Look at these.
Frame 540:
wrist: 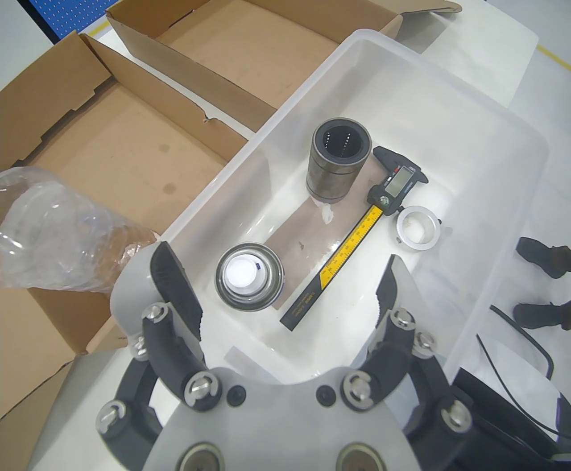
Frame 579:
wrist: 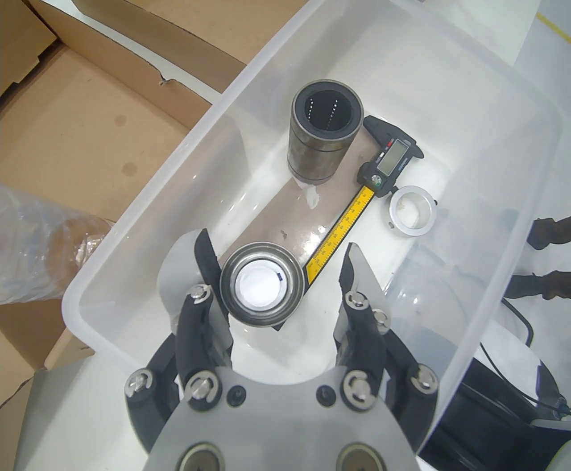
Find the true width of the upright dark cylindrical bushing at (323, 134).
4.6 cm.

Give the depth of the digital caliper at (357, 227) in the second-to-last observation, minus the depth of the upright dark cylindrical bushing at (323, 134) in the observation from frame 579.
8.3 cm.

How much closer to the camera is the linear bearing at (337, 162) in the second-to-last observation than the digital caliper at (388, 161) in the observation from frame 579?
3.0 cm.

